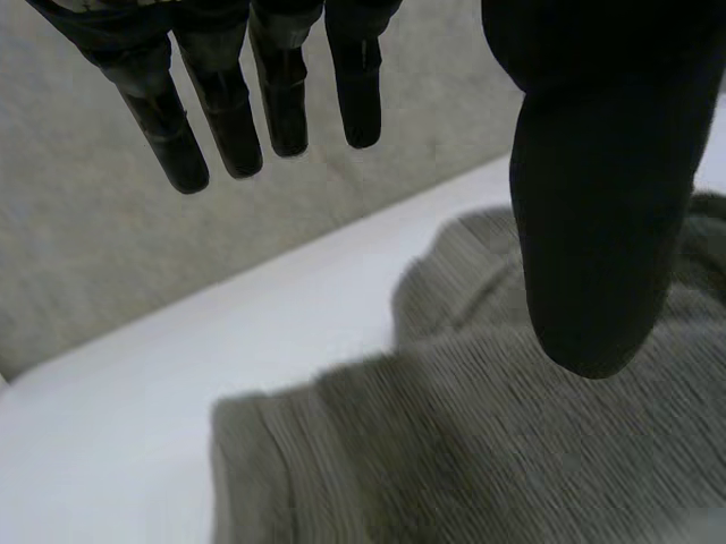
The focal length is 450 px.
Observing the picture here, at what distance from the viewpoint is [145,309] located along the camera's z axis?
705 mm

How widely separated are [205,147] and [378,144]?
11.24 inches

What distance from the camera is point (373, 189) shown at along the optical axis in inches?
31.23

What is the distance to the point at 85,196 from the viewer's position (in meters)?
0.640

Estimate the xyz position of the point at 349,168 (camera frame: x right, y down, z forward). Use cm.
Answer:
(-2.4, -18.6, 76.9)

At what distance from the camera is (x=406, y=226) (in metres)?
0.718

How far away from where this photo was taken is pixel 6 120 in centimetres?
58.7

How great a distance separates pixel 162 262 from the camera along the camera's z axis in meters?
0.699

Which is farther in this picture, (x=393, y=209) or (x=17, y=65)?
(x=393, y=209)

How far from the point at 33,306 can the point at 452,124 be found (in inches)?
29.31

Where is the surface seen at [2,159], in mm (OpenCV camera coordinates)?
(-487, -158, 596)

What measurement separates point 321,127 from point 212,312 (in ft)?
1.134

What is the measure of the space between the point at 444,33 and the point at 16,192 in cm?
71.0

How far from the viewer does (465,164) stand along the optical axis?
0.845 m

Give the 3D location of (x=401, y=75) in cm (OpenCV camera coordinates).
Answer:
(6.3, -34.5, 76.1)

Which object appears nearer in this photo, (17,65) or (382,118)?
(17,65)

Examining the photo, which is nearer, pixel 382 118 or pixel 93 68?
pixel 93 68

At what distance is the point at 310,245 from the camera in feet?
2.504

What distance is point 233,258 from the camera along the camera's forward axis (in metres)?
0.736

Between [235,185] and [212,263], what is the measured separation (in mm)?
132

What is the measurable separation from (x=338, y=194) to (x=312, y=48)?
0.768ft
